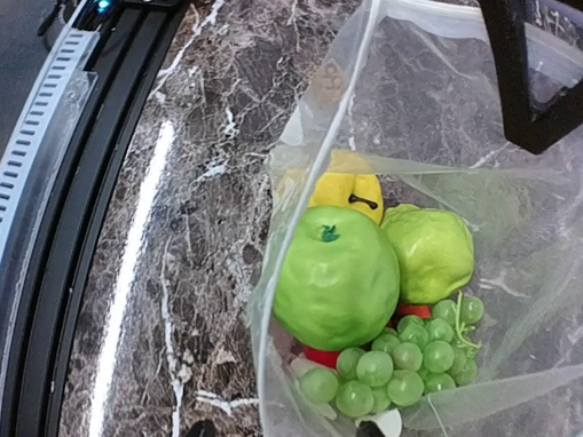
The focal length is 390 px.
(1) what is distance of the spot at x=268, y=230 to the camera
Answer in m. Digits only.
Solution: 0.323
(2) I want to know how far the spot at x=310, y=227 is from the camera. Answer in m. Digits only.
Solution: 0.194
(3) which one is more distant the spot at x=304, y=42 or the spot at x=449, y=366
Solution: spot at x=304, y=42
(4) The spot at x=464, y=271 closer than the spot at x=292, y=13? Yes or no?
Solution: yes
